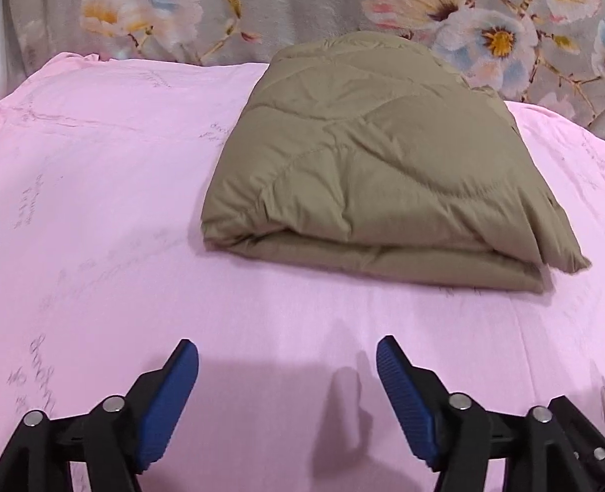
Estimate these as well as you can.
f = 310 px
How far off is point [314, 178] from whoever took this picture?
about 15.1 cm

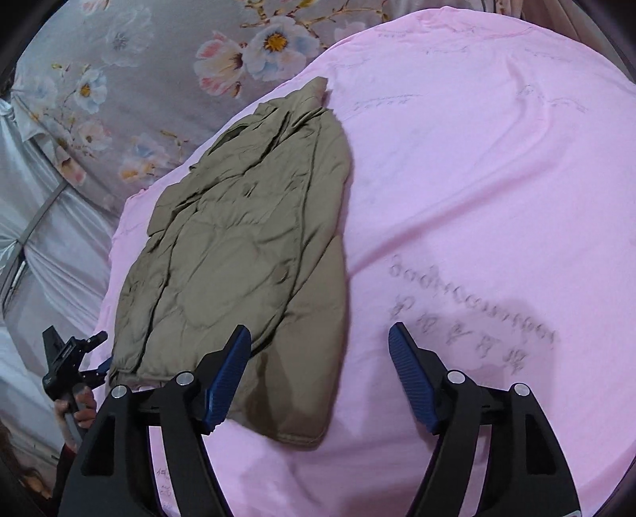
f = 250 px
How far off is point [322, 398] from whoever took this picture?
about 10.9 cm

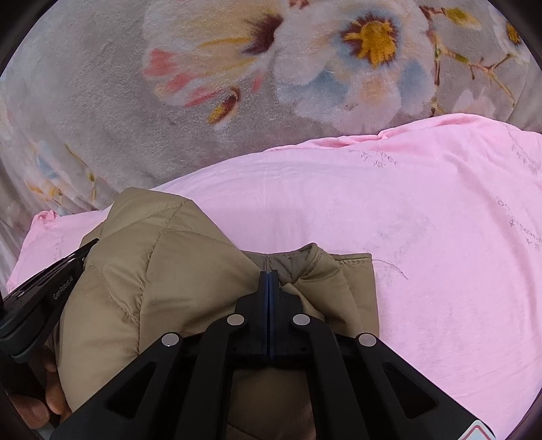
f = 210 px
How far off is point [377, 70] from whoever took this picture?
about 17.0 cm

